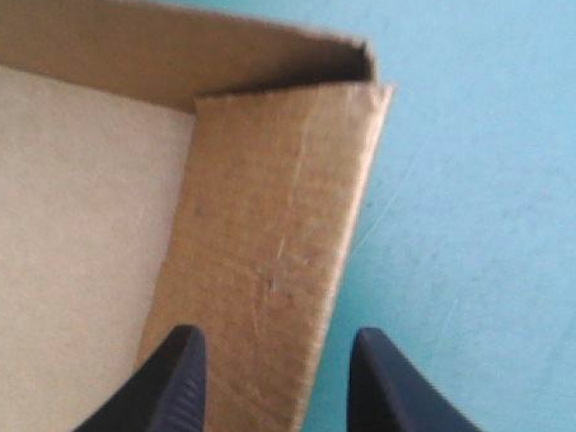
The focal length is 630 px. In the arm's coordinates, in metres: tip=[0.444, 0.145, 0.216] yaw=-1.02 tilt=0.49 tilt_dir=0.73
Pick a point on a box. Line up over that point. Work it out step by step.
Box: pixel (102, 169)
Where the gripper would land: (284, 357)
Error right in the picture: about -0.079 m
Error up in the picture: about 0.060 m
Picture right, in the arm's axes = (cos(yaw), sin(yaw)) = (cos(-1.02), sin(-1.02)) = (0.523, -0.852)
Picture up, in the arm's axes = (-sin(yaw), cos(yaw)) = (0.852, 0.523)
Move = error right * picture right + error up * picture up = -0.079 * (0.523, -0.852) + 0.060 * (0.852, 0.523) = (0.010, 0.099) m
New position = tip + move = (0.444, 0.145) + (0.010, 0.099) = (0.454, 0.244) m
Length of the move = sqrt(0.010^2 + 0.099^2) = 0.100 m
Already lined up (within 0.02 m)? 0.100 >= 0.02, so no
